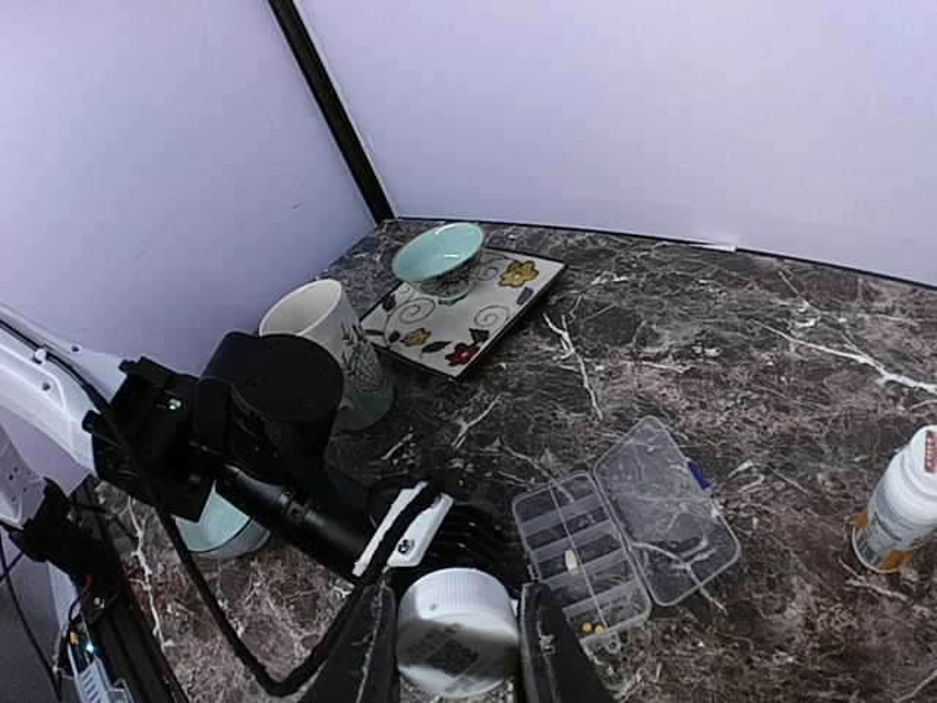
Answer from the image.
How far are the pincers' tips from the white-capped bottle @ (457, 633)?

1.4 centimetres

